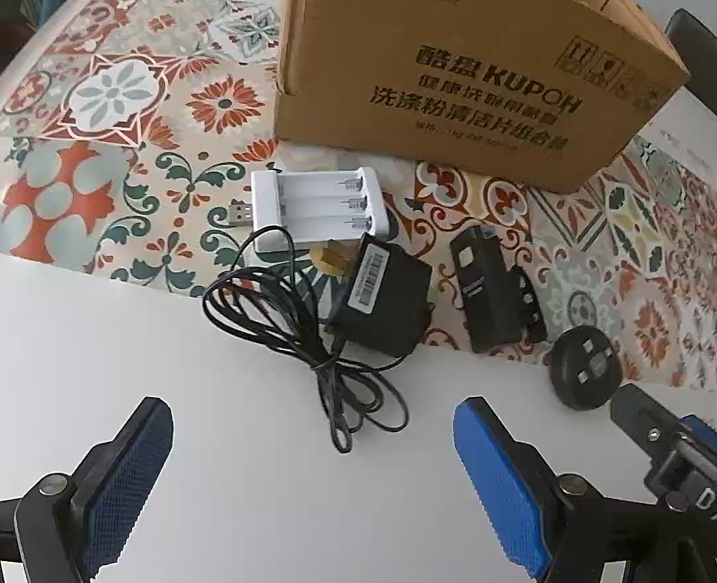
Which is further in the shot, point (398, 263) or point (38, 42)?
point (38, 42)

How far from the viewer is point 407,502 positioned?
0.641 ft

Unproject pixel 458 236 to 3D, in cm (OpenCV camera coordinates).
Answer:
(6.0, -3.3, 23.9)

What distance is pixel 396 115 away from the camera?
0.22 meters

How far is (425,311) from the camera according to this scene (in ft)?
0.75

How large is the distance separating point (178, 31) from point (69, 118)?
124mm

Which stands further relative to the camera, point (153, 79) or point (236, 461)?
point (153, 79)

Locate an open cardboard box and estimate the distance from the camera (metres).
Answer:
[463,66], 0.184 metres

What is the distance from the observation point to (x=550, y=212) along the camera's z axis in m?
0.29

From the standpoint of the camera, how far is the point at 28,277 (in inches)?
7.23

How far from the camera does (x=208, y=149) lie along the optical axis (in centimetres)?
23.8

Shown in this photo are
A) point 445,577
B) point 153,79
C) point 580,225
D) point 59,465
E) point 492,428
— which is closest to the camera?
point 492,428

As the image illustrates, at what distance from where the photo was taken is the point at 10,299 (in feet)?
0.58

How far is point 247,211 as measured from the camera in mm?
223

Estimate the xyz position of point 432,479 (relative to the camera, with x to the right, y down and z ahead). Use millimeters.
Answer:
(42, 101, 203)

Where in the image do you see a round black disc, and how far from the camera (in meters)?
(583, 365), 0.219 meters

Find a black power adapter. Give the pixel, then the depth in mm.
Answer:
(384, 299), 196 mm

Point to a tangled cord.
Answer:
(305, 333)

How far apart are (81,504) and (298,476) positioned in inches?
5.59

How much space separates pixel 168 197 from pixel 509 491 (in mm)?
229

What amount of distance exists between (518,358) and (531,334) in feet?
0.06

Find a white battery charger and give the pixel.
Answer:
[318,207]
